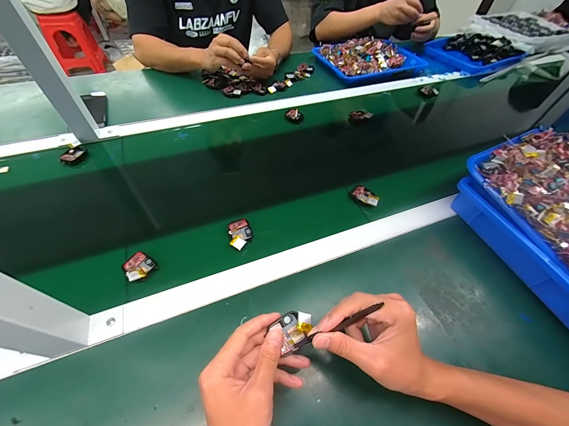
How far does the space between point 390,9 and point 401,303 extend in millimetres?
988

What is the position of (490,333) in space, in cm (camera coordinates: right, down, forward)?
(29.0, 17.0, 35.3)

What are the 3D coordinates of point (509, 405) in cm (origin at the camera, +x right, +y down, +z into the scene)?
(22.9, 19.6, 25.4)

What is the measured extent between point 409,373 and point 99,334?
36.8 centimetres

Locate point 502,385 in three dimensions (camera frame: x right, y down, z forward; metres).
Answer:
(0.232, 0.184, 0.266)

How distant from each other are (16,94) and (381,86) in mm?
1006

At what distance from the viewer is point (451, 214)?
18.77 inches

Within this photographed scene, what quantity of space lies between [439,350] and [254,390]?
0.26 m

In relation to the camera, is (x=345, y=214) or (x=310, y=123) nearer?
(x=345, y=214)

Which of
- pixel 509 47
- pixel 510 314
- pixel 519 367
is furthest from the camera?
pixel 509 47

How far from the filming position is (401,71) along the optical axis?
82.0 centimetres

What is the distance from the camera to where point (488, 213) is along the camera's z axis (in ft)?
1.33

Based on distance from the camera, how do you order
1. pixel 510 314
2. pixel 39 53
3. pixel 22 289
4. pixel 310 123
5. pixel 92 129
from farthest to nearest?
pixel 310 123, pixel 92 129, pixel 39 53, pixel 510 314, pixel 22 289

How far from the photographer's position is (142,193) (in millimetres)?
921

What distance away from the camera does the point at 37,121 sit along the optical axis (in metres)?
0.58

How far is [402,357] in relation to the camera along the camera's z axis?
0.25 m

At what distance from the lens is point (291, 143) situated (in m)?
1.27

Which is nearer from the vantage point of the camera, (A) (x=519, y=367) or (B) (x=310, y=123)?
(A) (x=519, y=367)

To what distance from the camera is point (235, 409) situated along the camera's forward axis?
0.716 feet

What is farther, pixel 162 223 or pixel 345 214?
pixel 162 223

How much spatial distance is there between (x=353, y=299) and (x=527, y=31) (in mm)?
1444

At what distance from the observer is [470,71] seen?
0.85 meters

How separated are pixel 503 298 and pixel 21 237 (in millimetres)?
833
